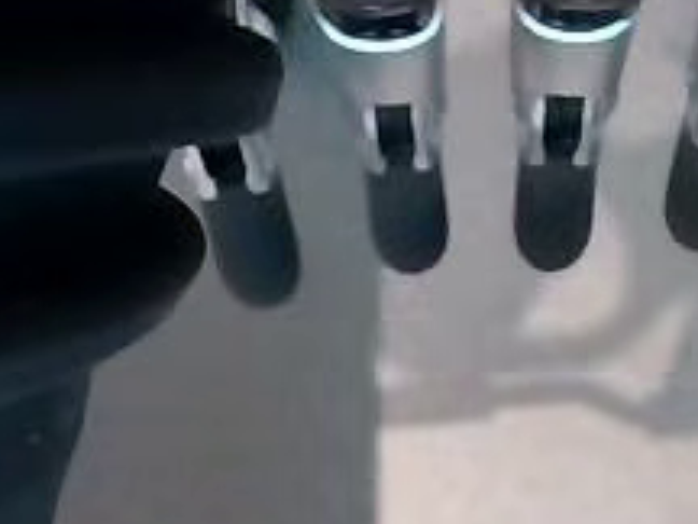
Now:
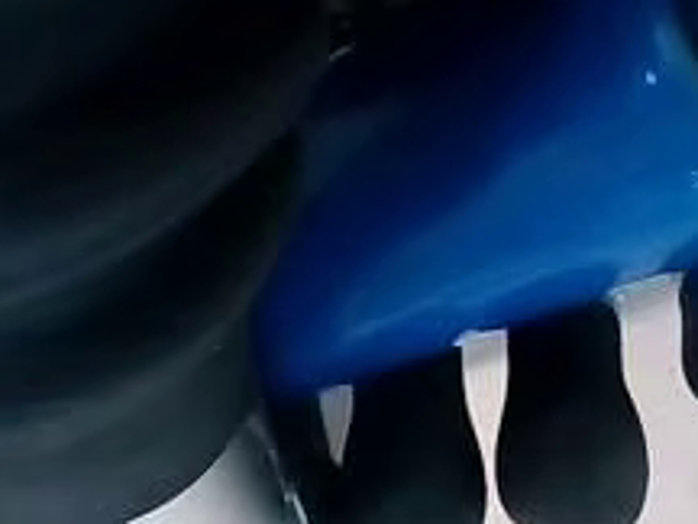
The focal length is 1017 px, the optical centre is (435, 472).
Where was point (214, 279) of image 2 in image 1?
on the gripper
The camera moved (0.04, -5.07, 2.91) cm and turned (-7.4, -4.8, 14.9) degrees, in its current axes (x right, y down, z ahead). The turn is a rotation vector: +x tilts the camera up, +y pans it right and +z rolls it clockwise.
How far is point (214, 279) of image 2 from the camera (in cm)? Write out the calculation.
Same point in image 1: it moves with the camera, so can't triangulate
Estimated depth ≈ 7.4 cm
